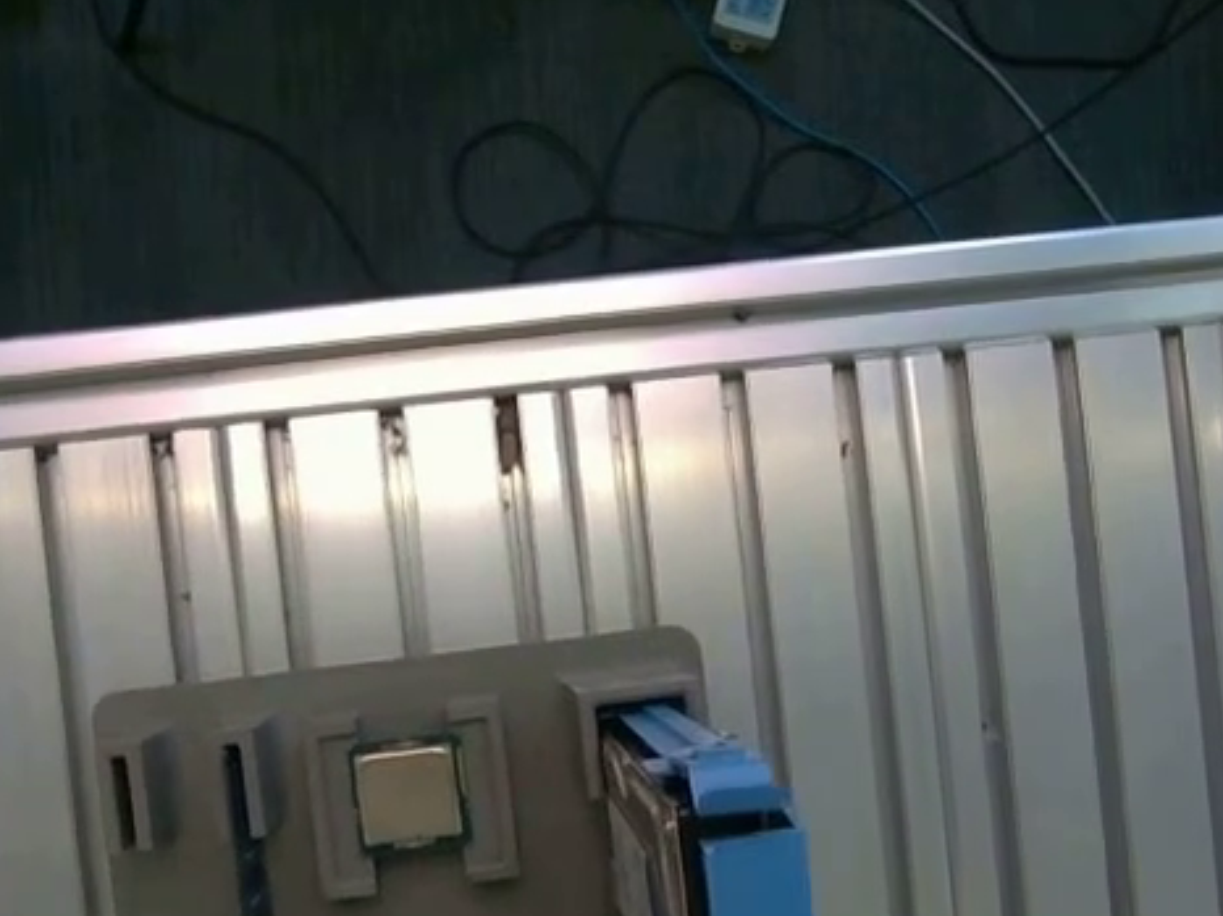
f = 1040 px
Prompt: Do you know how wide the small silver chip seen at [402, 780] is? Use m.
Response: 0.033 m

